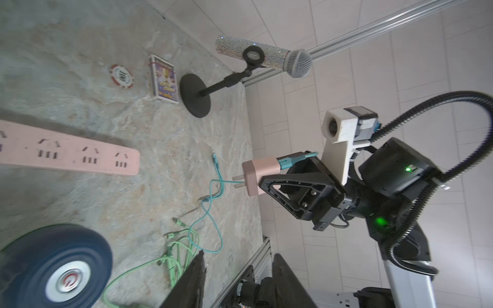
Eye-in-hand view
how much further forward from fingertips to the microphone at (293,62)
[cm] Just the number. -> 32.8
Is the gripper to the left of the microphone at (293,62) in the image? (yes/no) -> yes
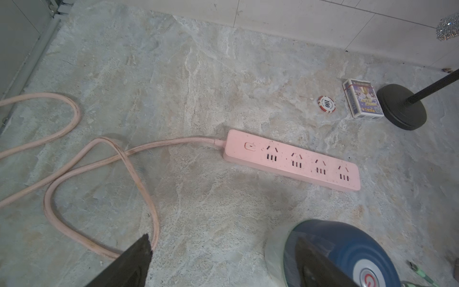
how much further forward from fingertips to the pink power strip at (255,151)
[cm] Just the number. -> 15.4
Is the gripper to the left of the pink power strip in the image? (yes/no) -> yes
